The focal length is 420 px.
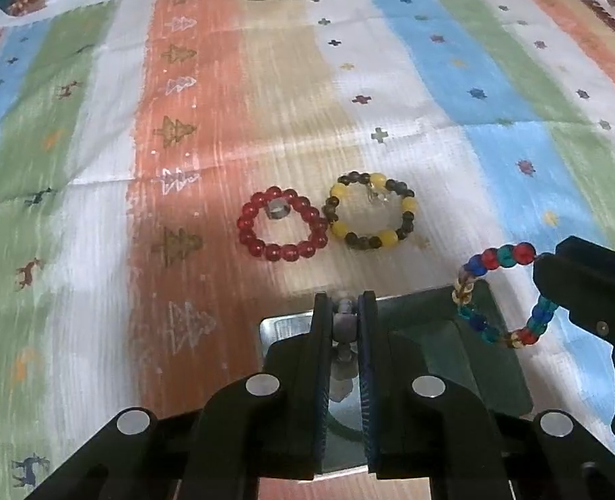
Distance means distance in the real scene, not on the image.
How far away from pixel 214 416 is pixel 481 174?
1.158ft

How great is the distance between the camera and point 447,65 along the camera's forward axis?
17.57 inches

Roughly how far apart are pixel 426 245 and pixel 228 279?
0.517 ft

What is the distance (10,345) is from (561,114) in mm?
615

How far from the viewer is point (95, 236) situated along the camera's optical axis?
31.4 centimetres

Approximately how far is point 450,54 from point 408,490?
0.480 m

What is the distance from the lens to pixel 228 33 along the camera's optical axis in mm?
463

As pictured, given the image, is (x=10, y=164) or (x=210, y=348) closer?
(x=210, y=348)

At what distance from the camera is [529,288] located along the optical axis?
11.83 inches

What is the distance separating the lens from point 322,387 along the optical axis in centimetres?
8.2

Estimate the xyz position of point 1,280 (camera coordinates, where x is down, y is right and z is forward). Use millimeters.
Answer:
(35, -268, 289)

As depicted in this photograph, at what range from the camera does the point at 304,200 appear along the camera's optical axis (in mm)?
344

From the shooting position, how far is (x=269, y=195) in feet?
1.132

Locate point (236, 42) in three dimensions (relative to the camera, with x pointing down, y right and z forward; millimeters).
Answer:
(-248, -90, 454)

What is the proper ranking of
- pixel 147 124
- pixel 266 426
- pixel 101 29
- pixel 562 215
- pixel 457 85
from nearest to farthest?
1. pixel 266 426
2. pixel 562 215
3. pixel 147 124
4. pixel 457 85
5. pixel 101 29

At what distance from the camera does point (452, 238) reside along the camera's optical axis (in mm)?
328

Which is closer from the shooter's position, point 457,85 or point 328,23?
point 457,85
